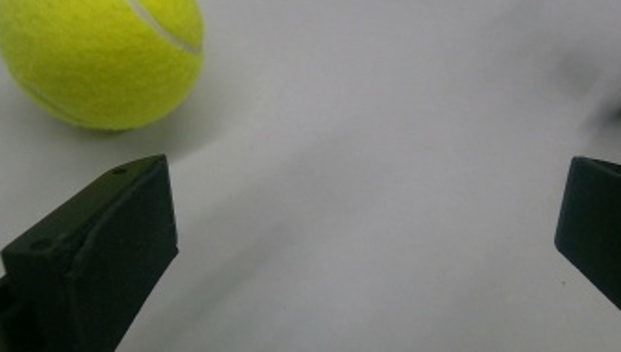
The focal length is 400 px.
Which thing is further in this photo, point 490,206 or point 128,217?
point 490,206

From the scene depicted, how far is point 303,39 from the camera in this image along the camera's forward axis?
22.1cm

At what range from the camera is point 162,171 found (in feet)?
0.289

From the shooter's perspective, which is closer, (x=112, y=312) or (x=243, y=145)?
(x=112, y=312)

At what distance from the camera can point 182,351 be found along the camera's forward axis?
0.139 metres

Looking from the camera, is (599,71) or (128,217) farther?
(599,71)

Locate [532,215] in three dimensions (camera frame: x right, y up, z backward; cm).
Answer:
(11.7, -2.1, -20.8)

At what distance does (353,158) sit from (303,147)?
0.025 metres

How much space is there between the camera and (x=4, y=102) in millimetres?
161

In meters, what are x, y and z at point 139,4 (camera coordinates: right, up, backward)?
(-0.053, 0.053, -0.124)

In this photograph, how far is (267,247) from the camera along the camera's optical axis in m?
0.163

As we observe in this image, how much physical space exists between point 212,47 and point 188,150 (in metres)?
0.061

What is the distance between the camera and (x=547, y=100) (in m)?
0.257

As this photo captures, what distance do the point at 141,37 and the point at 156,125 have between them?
5.5 centimetres

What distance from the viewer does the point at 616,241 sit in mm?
79

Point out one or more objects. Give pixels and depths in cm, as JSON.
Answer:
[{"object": "ball", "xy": [99, 32], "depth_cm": 11.9}]

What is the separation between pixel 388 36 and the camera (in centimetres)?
24.3

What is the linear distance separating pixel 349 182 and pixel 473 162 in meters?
0.076
